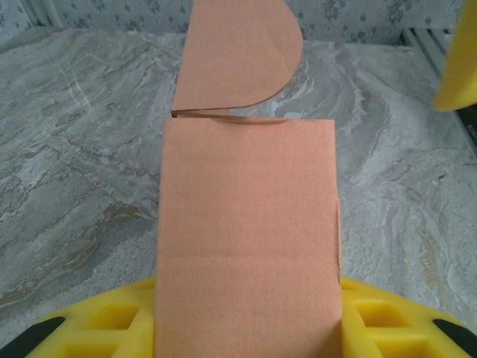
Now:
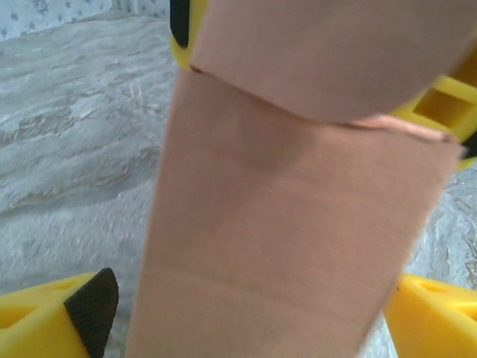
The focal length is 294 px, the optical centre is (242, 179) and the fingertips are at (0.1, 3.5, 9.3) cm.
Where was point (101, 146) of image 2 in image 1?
[63, 216]
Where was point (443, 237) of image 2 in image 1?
[399, 235]
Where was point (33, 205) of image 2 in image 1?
[11, 306]
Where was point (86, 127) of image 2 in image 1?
[42, 196]
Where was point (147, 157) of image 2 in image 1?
[112, 218]
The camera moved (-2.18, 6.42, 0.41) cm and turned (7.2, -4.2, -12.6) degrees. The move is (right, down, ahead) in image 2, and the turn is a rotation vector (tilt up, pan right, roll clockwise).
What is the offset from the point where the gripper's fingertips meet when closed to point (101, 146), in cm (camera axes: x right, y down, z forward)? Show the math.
Match in image 1: (63, 216)
Lens distortion: small
Corrected for the turn = (63, 216) rotated by (-7.2, 4.2, 12.6) degrees = (81, 215)
Shift in y = 215 - 146 = 69 px
Pixels from centre = 215 - 179 = 36 px
Depth = (focal length * move down - pixels from centre * move ahead) / shift = (294 * 6.42 - 36 * 0.41) / 69 = (1887.48 - 14.76) / 69 = 1872.72 / 69 = 27.1 cm
Right of the camera = (x - centre x) * depth / focal length = (101 - 242) * 27.1 / 294 = -13.0 cm
Down from the camera = (y - centre y) * depth / focal length = (146 - 179) * 27.1 / 294 = -3.0 cm
From the fingertips = (right, down, depth) - fingertips = (-13.0, -3.0, 27.1) - (0.1, 3.5, 9.3) = (-13.1, -6.5, 17.8) cm
If I closed now, would that point be between the fingertips? no
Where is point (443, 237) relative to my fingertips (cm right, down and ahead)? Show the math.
Match in image 1: (399, 235)
Lens distortion: small
Corrected for the turn = (399, 235) rotated by (-7.2, 4.2, 12.6) degrees = (413, 316)
Shift in y = 316 - 237 = 79 px
Pixels from centre = 316 - 179 = 137 px
Depth = (focal length * move down - pixels from centre * move ahead) / shift = (294 * 6.42 - 137 * 0.41) / 79 = (1887.48 - 56.17) / 79 = 1831.31 / 79 = 23.2 cm
Right of the camera ≈ 16.2 cm
Down from the camera ≈ 4.7 cm
From the fingertips = (right, down, depth) - fingertips = (16.2, 4.7, 23.2) - (0.1, 3.5, 9.3) = (16.1, 1.2, 13.9) cm
If I closed now, would that point be between the fingertips? no
